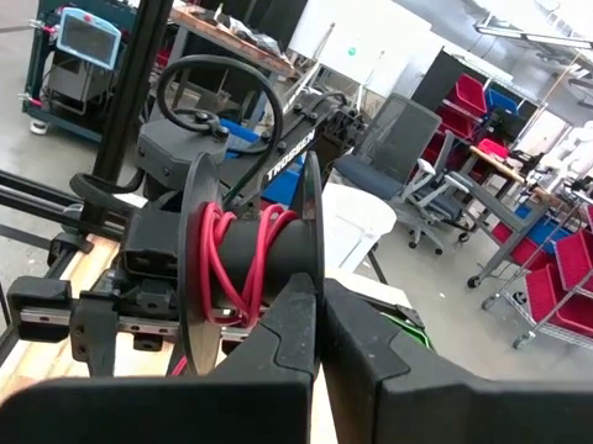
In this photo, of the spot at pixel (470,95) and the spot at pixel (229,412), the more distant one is the spot at pixel (470,95).
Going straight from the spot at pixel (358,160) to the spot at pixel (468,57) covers 10 feet.
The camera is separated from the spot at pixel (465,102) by 15 feet.
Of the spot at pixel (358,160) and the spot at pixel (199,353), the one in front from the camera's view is the spot at pixel (199,353).
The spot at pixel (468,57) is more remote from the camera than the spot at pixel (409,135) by 6 feet.
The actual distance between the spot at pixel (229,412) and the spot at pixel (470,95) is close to 18 feet.
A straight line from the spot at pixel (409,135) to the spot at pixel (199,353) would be 11 feet long.
